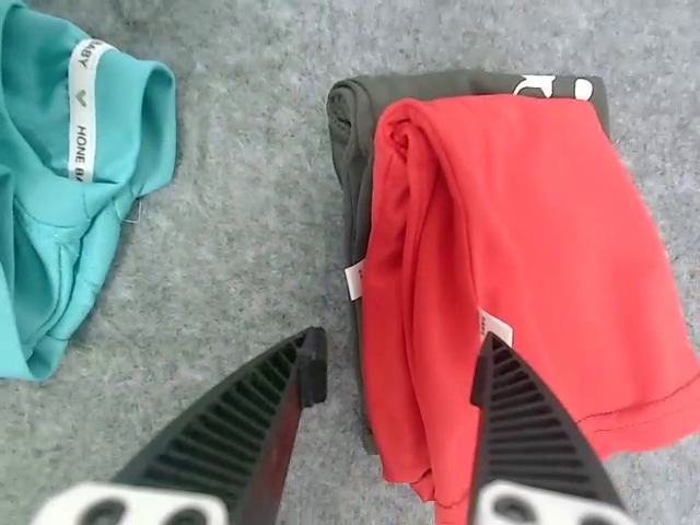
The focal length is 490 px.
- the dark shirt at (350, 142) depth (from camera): 192 mm
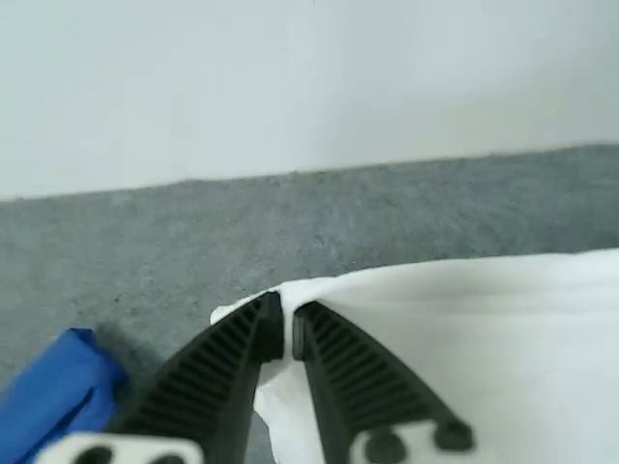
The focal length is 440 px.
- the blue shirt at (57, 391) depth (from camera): 285 mm
